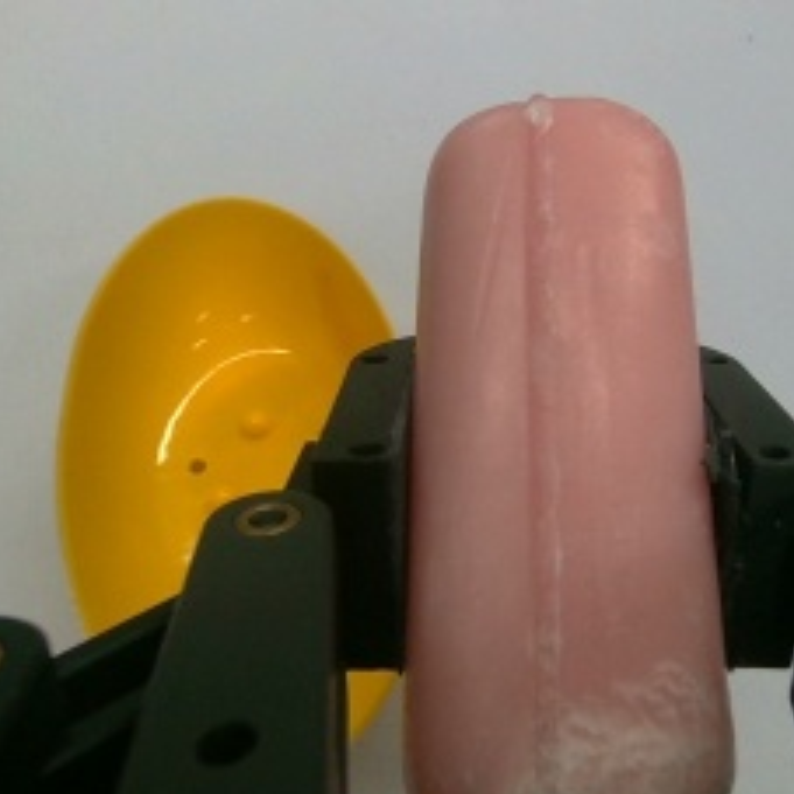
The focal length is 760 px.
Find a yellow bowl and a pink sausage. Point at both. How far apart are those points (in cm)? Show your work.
Yellow bowl: at (201, 403), depth ≈ 18.8 cm
Pink sausage: at (561, 473), depth ≈ 7.9 cm
Difference in the image plane ≈ 7.9 cm
Depth difference = 18.8 - 7.9 = 10.9 cm
Total distance = √(difference in the image plane² + depth difference²) = √(7.9² + 10.9²) = 13.5 cm
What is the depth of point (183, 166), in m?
0.252
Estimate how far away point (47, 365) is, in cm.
21.6
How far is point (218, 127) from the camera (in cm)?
26.0
